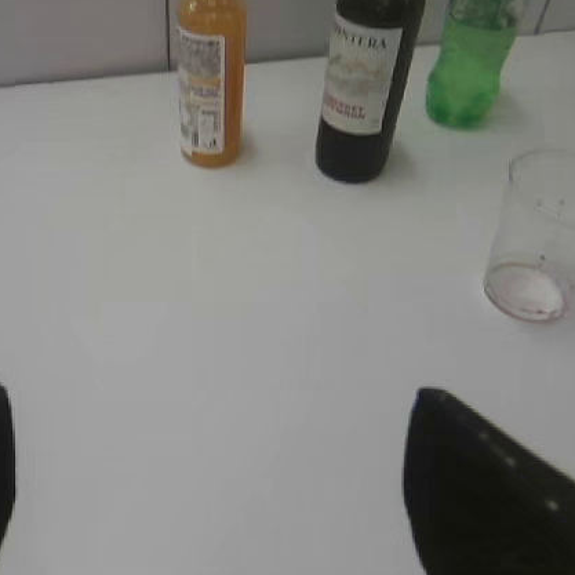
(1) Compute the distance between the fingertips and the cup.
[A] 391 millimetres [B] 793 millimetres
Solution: [A] 391 millimetres
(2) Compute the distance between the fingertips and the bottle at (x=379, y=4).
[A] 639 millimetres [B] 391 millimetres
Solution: [B] 391 millimetres
